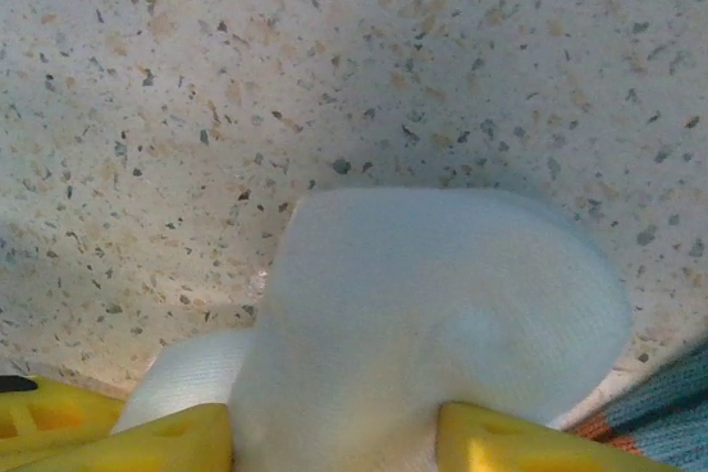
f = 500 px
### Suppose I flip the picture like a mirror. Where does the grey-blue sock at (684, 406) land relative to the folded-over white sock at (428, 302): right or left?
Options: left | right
left

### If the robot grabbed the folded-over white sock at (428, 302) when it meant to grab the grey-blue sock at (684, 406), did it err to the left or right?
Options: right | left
left

